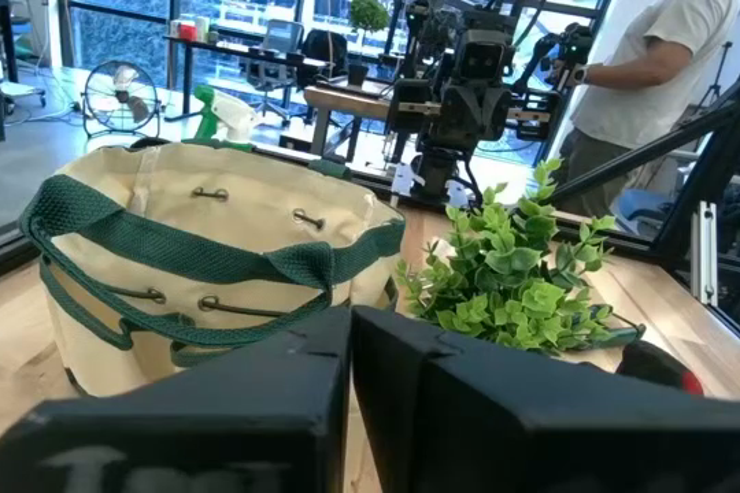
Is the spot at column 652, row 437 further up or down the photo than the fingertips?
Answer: The spot at column 652, row 437 is further down in the photo.
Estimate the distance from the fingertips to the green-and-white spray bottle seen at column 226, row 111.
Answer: Distance is 14.5 in.
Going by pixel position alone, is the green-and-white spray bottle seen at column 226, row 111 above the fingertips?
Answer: Yes.
